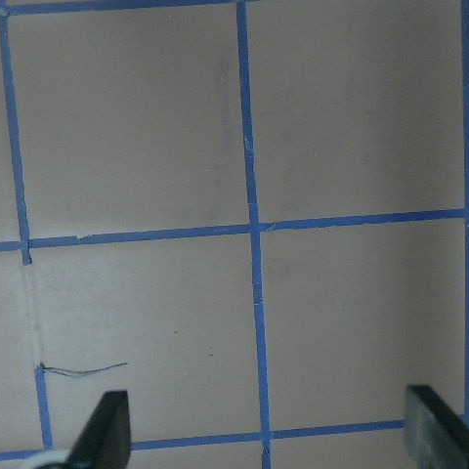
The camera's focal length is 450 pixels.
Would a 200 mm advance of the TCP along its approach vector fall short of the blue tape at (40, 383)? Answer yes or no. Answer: yes
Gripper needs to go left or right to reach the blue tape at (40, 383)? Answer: left
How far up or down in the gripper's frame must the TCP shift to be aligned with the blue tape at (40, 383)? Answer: down 144 mm
